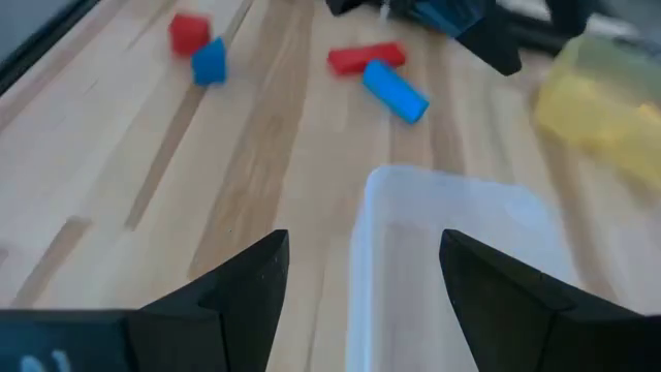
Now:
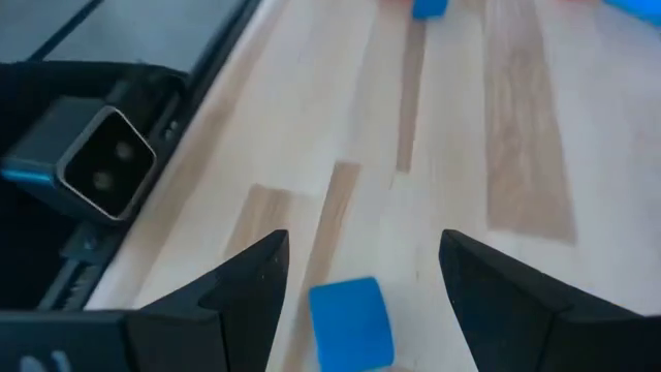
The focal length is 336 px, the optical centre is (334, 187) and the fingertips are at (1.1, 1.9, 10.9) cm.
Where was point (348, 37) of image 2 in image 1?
[126, 97]
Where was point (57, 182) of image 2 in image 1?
out of view
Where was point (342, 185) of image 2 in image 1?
[65, 241]
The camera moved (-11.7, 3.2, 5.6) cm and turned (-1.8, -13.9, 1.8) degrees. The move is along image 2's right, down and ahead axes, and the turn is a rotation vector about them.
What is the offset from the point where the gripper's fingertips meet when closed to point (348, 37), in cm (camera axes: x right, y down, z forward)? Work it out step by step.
Match in image 1: (126, 97)
Lens distortion: small
Without the rotation = (126, 97) rotated by (1.8, 13.9, -1.8) degrees = (222, 101)
Parallax in x = 222 - 348 = -126 px
Pixels from centre = 222 - 334 = -112 px
Depth = (focal length * move right - pixels from centre * move ahead) / parallax = (336 * (-11.7) - (-112) * 5.6) / (-126) = (-3931.2 - (-627.2)) / (-126) = -3304 / (-126) = 26.2 cm
Right of the camera = (x - centre x) * depth / focal length = (348 - 334) * 26.2 / 336 = 1.1 cm
Down from the camera = (y - centre y) * depth / focal length = (37 - 187) * 26.2 / 336 = -11.7 cm
From the fingertips = (right, down, depth) - fingertips = (1.1, -11.7, 26.2) - (1.1, 1.9, 10.9) = (0.0, -13.6, 15.3) cm
Would the fingertips close on that exact spot? no
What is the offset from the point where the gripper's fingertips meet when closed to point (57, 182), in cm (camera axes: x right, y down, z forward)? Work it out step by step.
Match in image 1: out of view, so can't triangulate
Depth by eye ~ 13.5 cm
Right of the camera ~ -11.3 cm
Down from the camera ~ -0.2 cm
From the fingertips = (right, down, depth) - fingertips = (-11.3, -0.2, 13.5) - (1.1, 1.9, 10.9) = (-12.4, -2.1, 2.6) cm
Would the fingertips close on that exact spot? no
